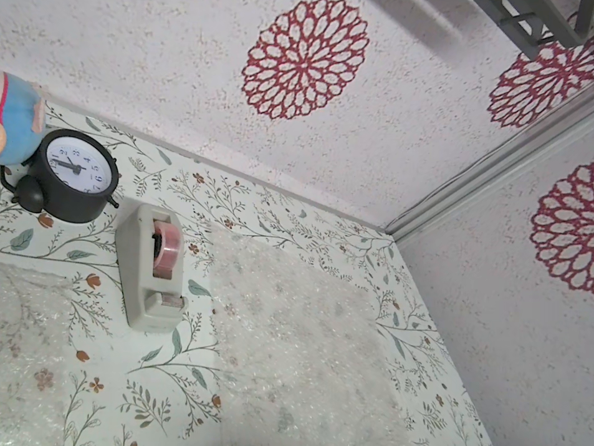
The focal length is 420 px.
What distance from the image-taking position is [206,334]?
1.388 ft

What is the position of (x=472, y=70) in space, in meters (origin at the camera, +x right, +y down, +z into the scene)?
(0.238, -0.206, 0.730)

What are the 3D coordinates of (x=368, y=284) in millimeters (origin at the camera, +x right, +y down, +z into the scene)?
(104, 96, 738)

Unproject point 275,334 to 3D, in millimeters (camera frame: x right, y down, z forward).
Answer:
(-30, 125, 504)

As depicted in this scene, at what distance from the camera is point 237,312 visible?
1.557ft

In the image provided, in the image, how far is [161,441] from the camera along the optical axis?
0.324 meters

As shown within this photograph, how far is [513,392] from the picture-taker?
82.5 centimetres

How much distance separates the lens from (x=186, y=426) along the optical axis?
1.142ft

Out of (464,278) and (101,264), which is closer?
(101,264)

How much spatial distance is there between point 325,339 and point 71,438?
35.7 centimetres

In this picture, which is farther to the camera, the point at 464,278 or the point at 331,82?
the point at 464,278

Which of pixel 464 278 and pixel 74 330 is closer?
pixel 74 330

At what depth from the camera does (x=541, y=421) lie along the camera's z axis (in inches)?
31.20

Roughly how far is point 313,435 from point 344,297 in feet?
0.770

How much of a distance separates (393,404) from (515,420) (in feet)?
1.046

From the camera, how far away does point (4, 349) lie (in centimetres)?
26.4

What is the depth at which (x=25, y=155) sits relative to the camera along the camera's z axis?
319 millimetres

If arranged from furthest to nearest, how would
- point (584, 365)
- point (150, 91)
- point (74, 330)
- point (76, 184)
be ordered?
1. point (584, 365)
2. point (150, 91)
3. point (76, 184)
4. point (74, 330)

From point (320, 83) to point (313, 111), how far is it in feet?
0.151

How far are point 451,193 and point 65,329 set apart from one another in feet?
2.638

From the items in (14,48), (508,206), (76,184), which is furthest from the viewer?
(508,206)

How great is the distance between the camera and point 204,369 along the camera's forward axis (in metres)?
0.397

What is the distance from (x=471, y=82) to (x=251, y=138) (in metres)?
0.338
